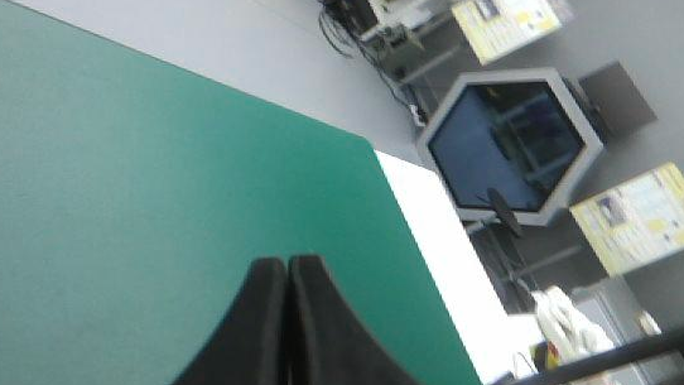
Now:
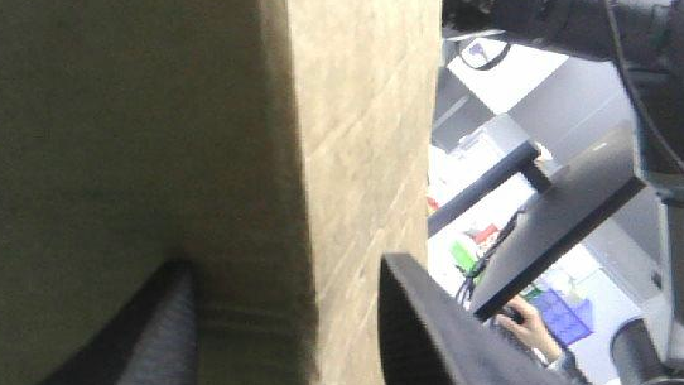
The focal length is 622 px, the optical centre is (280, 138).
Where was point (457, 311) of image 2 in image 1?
on the gripper
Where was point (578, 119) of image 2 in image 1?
out of view
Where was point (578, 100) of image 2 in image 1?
out of view
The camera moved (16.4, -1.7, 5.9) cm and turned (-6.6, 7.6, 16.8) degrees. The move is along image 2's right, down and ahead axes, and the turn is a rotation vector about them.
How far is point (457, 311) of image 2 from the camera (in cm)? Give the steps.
Same point in image 1: it moves with the camera, so can't triangulate
Depth ≈ 9.2 cm
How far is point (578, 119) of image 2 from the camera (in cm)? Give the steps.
Same point in image 1: out of view, so can't triangulate
Depth ≈ 311.6 cm
